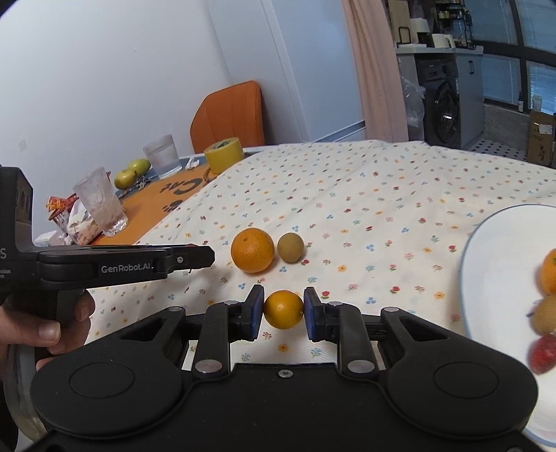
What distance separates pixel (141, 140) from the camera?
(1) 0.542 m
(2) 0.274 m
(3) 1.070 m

(3) 1.070 m

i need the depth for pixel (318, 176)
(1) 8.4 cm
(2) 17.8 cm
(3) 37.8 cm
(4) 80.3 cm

(3) 37.8 cm

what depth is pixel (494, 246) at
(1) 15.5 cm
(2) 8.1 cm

(1) 15.5 cm

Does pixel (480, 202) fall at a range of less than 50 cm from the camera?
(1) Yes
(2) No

(1) Yes

